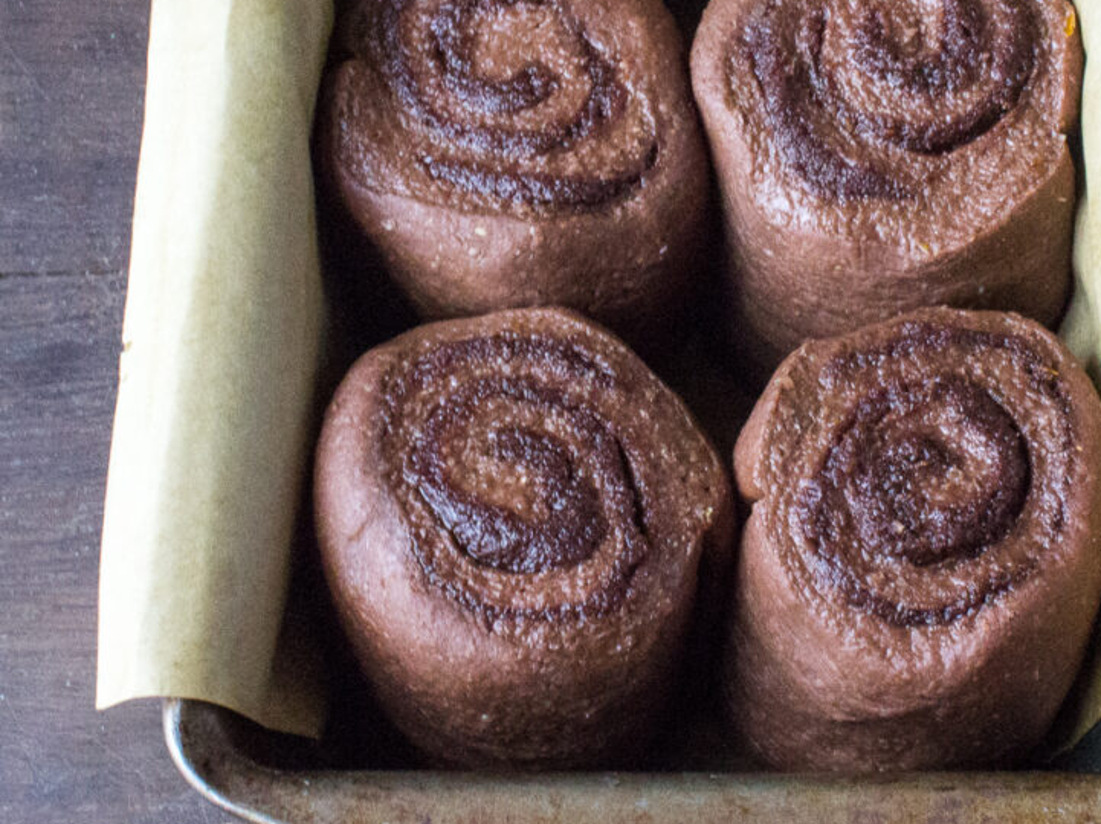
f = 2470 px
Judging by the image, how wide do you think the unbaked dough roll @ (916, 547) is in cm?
5.5 centimeters
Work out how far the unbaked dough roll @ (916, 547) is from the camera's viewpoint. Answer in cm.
36.0 centimeters
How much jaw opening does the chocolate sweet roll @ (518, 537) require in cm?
6.0 centimeters
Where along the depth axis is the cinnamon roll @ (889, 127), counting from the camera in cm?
38.9 centimeters
